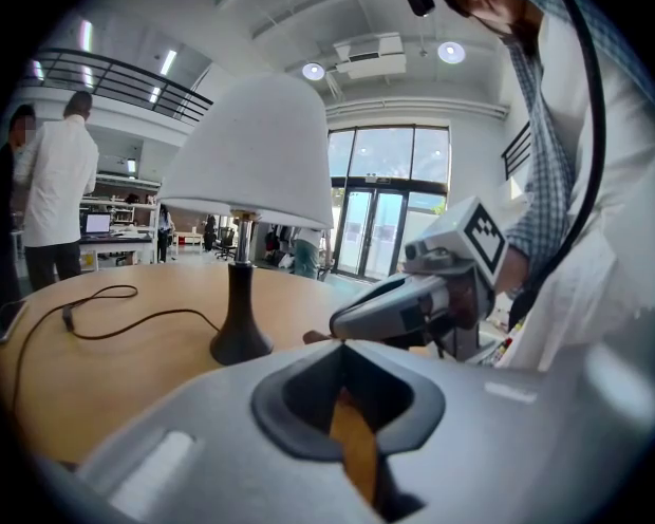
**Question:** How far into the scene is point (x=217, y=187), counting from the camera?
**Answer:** 3.9 in

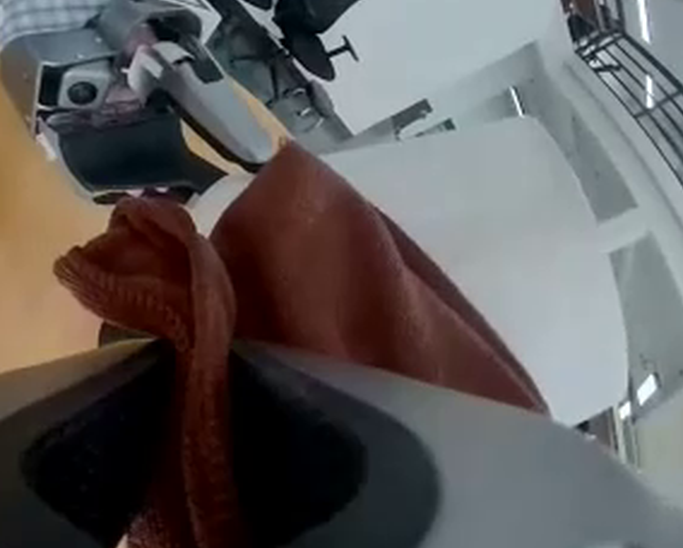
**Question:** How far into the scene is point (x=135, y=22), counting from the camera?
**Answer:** 5.8 in

